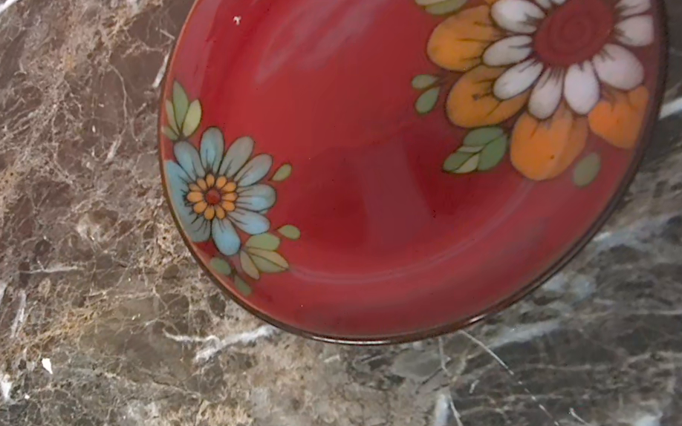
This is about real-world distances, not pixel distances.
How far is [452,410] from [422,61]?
0.11 meters

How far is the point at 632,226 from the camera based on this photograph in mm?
179

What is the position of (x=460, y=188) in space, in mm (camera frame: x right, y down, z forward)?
(37, -7, 184)

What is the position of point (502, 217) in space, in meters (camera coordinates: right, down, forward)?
(0.048, 0.002, 0.177)

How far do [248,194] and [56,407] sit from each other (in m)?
0.13

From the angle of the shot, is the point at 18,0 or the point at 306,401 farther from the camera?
the point at 18,0

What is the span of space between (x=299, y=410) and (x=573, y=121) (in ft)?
0.41

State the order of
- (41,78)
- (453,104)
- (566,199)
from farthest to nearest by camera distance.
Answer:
1. (41,78)
2. (453,104)
3. (566,199)

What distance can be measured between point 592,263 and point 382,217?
2.49 inches

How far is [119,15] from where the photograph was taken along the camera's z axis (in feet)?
0.78

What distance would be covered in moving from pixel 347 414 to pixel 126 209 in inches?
5.02

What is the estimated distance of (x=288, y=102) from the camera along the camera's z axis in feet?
0.67

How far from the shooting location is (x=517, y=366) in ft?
0.58

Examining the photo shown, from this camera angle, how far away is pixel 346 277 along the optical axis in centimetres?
18.4

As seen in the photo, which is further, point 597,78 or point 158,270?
point 158,270

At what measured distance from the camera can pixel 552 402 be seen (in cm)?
17.2

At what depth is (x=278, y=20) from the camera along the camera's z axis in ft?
0.69

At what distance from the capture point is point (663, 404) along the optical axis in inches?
6.57

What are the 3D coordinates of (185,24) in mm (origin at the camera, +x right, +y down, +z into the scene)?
(-65, -72, 206)

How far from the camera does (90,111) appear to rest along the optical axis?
0.23 m

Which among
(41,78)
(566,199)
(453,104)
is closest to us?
(566,199)

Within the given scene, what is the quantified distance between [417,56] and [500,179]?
5.1 centimetres
